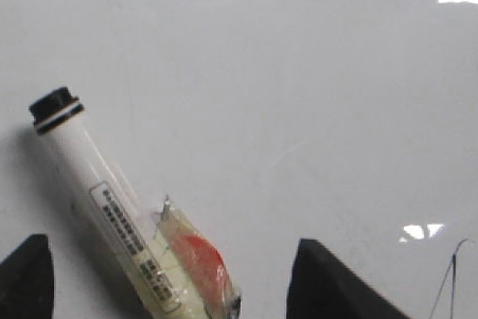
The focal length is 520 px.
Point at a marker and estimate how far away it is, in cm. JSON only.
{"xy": [103, 193], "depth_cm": 15.5}
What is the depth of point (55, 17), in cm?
17.1
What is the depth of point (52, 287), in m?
0.107
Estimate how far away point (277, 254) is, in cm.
19.2
